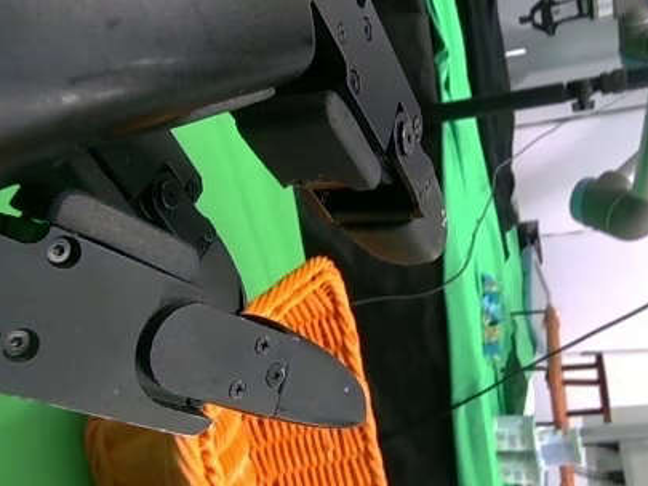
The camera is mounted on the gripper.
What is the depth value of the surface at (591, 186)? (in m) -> 1.415 metres
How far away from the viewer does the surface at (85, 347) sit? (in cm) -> 8.6 centimetres
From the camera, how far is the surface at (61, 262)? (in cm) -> 8.4 centimetres
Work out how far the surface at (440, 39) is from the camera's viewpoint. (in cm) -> 79.7 centimetres
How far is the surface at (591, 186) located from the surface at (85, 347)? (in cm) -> 148.0 centimetres
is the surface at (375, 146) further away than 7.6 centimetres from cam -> yes
